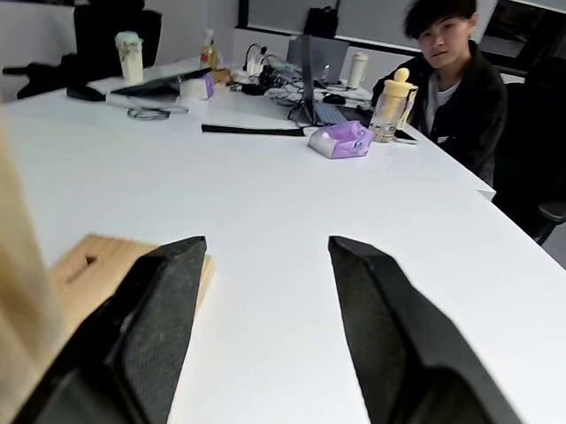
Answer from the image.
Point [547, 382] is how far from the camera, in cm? It's about 23.7 cm away.
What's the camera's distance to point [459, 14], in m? Point [459, 14] sits about 0.819 m away.
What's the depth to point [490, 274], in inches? 13.8 in.
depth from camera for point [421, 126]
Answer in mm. Point [421, 126] sits about 1032 mm away.
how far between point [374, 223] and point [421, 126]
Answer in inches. ~32.8 in
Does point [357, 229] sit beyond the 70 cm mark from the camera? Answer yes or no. no
